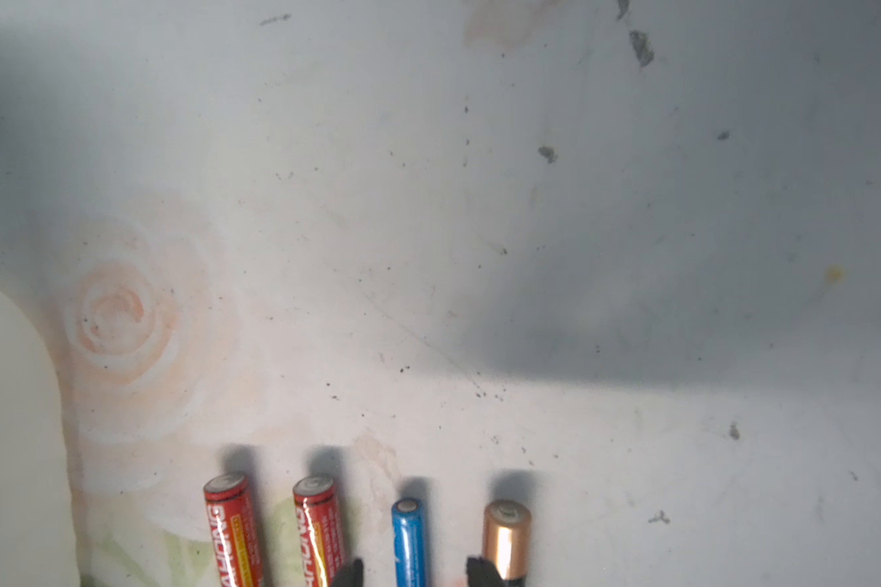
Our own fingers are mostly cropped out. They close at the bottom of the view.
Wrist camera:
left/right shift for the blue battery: 3 millimetres right
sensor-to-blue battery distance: 141 millimetres
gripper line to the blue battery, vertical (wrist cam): 43 millimetres down
